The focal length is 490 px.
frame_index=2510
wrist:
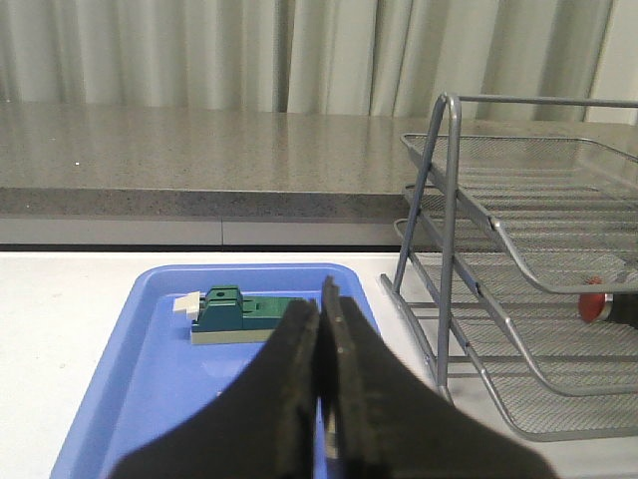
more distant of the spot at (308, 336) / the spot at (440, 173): the spot at (440, 173)
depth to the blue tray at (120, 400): 42.3 centimetres
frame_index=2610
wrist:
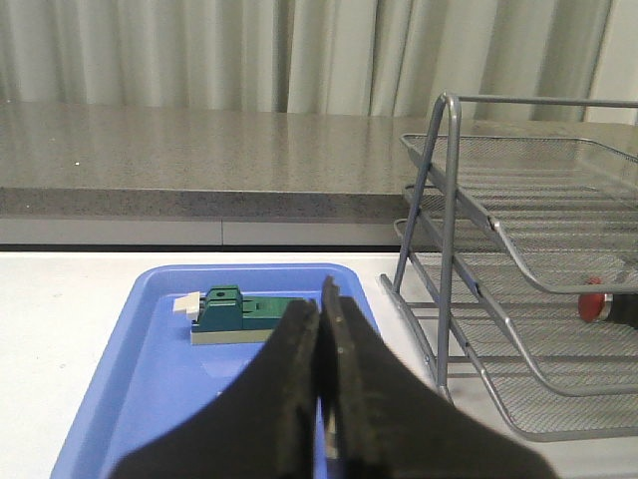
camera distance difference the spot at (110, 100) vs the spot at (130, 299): 68.7 centimetres
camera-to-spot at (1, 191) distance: 64.6 centimetres
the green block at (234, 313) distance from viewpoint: 50.0 centimetres
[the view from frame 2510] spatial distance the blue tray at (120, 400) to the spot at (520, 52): 123.1 centimetres
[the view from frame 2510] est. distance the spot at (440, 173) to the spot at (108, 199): 44.8 centimetres
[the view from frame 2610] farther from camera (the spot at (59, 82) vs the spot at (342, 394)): the spot at (59, 82)
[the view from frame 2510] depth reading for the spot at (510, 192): 57.2 centimetres
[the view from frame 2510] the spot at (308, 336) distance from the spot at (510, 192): 52.5 centimetres
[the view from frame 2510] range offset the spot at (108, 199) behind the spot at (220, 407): 59.3 centimetres
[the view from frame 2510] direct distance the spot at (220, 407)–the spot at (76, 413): 37.4 centimetres
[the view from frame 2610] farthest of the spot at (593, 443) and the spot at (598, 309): the spot at (598, 309)
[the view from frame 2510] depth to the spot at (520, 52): 126.5 centimetres
